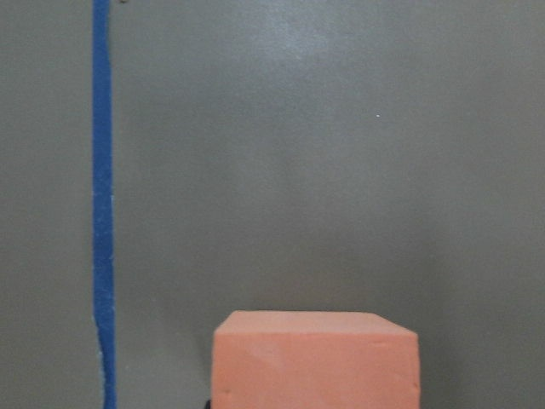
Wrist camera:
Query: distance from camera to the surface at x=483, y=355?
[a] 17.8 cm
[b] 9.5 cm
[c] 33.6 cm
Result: a
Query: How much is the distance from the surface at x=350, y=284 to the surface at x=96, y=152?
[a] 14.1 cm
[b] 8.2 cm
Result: a
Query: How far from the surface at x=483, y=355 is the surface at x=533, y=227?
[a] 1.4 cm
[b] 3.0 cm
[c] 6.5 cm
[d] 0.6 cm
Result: c
